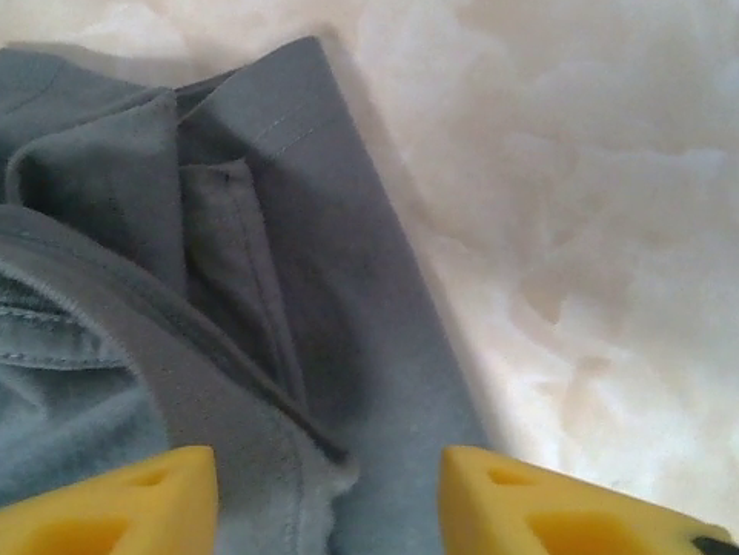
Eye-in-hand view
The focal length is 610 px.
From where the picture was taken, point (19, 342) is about 114 mm away.
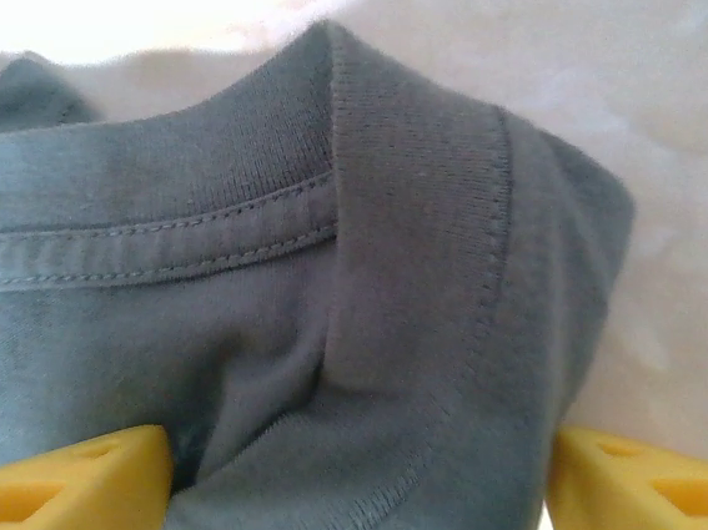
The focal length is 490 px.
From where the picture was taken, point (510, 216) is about 78 mm away.
